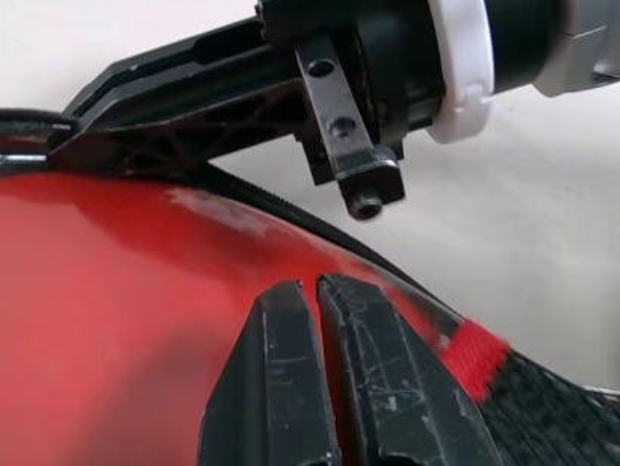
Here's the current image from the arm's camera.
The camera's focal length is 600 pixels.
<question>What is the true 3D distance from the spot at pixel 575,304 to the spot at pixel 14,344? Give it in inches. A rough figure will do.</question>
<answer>That's roughly 6 in.</answer>
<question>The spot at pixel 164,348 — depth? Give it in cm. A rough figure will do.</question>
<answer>Maybe 12 cm.</answer>
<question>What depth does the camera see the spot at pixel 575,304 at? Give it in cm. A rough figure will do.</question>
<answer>20 cm from the camera.</answer>
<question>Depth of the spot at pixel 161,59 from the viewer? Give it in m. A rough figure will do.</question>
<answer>The spot at pixel 161,59 sits about 0.15 m away.</answer>
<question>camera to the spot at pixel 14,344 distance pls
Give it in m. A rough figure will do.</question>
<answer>About 0.11 m from the camera.</answer>
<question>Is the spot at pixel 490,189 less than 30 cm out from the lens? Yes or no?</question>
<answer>yes</answer>
